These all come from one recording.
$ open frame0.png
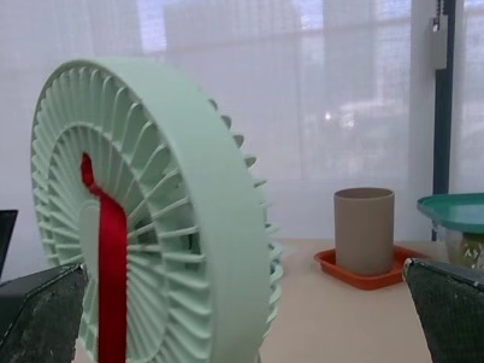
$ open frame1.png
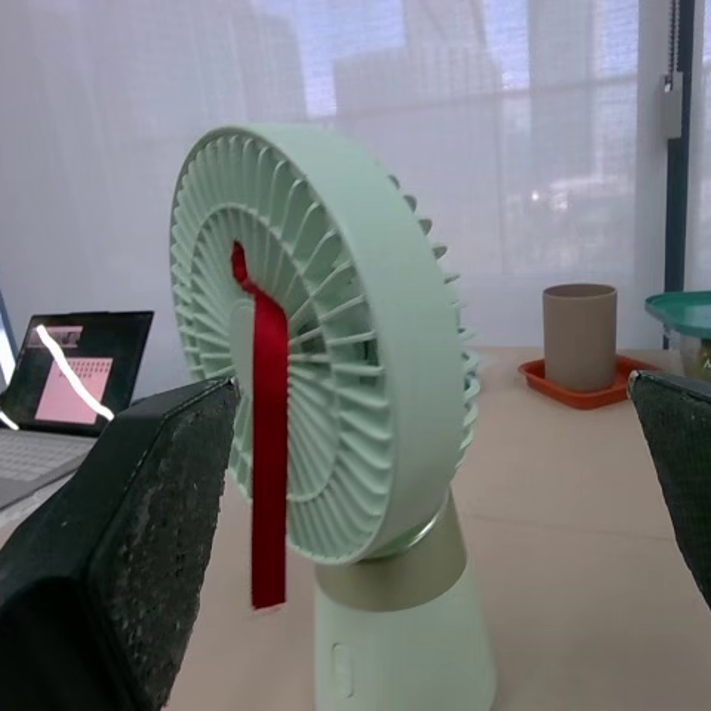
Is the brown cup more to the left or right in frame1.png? right
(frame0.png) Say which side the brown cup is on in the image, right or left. right
